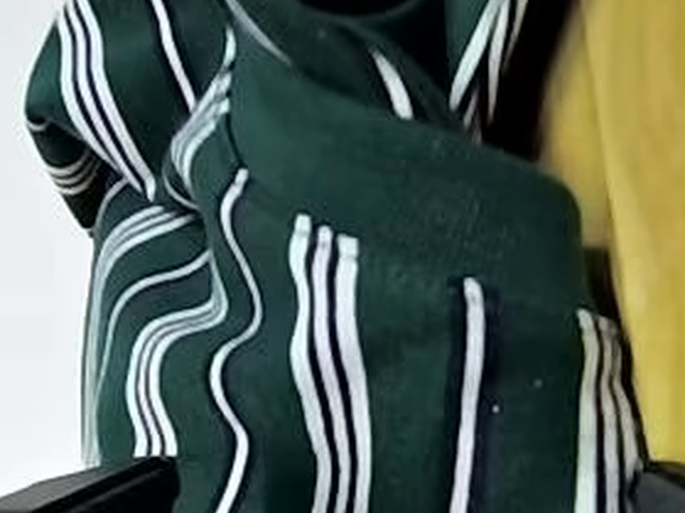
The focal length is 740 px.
From this vantage point, how far off is point (x=516, y=398)? Roughly 10.1 cm.
Please determine whether point (x=504, y=38) is closer to the camera than point (x=421, y=506). no
I'm wondering how far point (x=504, y=38) is from point (x=313, y=197). Around 4.2 cm, point to point.
